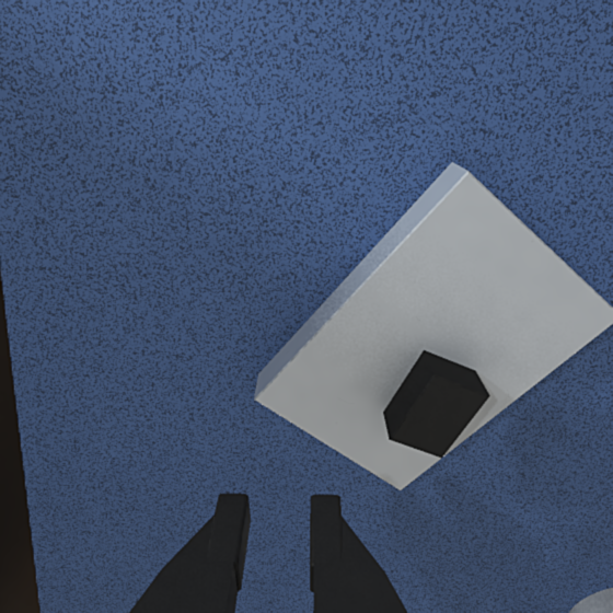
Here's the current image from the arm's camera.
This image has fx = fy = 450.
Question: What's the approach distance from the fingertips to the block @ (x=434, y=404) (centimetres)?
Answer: About 8.4 centimetres.

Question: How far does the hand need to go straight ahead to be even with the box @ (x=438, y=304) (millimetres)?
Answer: 110 millimetres ahead.

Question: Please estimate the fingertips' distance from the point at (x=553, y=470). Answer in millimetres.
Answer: Around 259 millimetres to the point at (x=553, y=470).

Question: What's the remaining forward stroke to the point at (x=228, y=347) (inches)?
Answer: Approximately 5.3 inches.

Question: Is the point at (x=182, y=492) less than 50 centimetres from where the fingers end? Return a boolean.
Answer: True

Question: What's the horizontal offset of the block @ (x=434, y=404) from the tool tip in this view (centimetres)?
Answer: It's 7.2 centimetres right.

